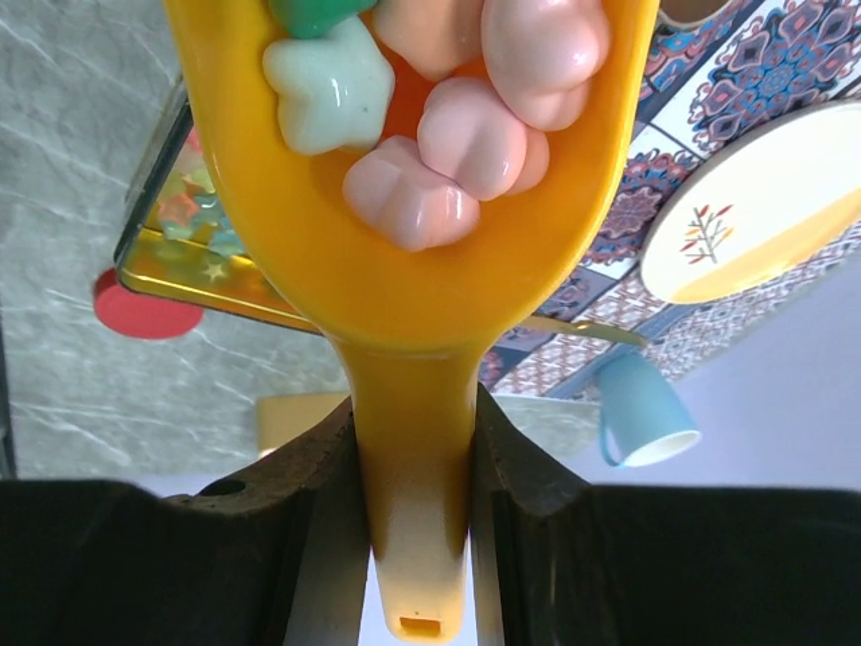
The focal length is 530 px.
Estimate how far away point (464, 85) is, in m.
0.081
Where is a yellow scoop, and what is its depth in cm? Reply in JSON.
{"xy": [410, 322], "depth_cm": 8.5}
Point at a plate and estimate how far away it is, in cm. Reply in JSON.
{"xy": [775, 195], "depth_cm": 41.0}
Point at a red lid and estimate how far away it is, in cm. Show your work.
Position in the image: (132, 315)
Opposite edges: (95, 292), (187, 332)
Span in pixels = sqrt((187 - 95)^2 + (332 - 292)^2) = 100 px
True span ≈ 6.0 cm
Depth = focal length * true span / span in pixels = 530 * 6.0 / 100 = 31.8 cm
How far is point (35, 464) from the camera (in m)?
0.468
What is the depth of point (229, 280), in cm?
30.7
